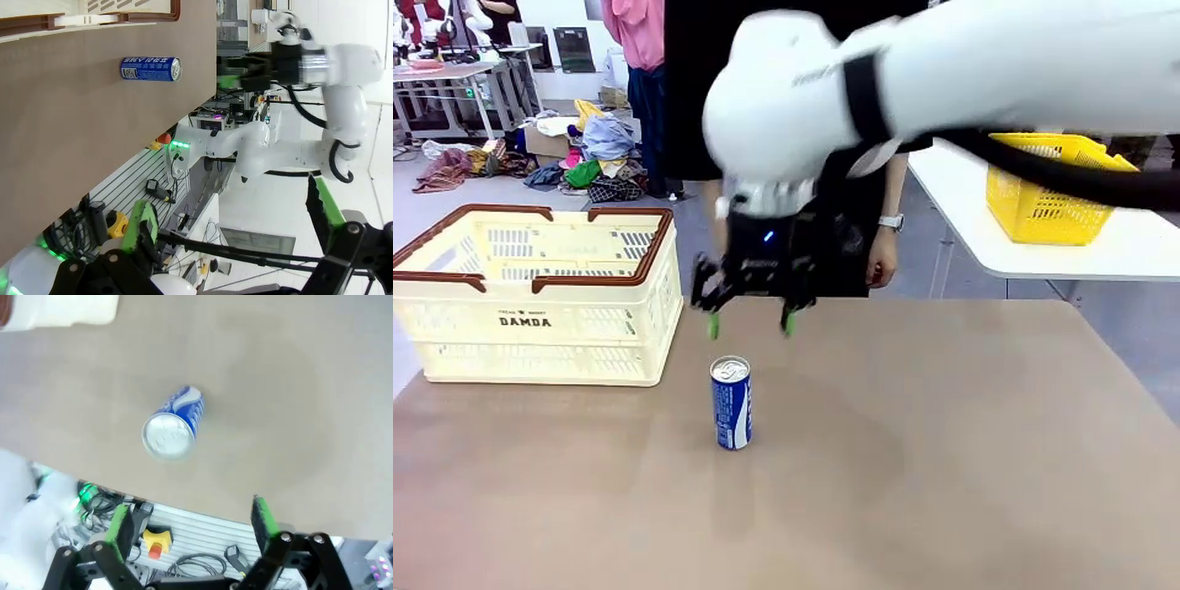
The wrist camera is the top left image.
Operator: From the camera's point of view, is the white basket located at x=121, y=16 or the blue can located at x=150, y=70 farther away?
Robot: the blue can
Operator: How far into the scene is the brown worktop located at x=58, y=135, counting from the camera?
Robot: 44.7 centimetres
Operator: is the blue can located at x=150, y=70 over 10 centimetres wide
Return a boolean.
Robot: false
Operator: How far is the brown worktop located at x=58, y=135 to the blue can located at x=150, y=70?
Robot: 23.5 centimetres
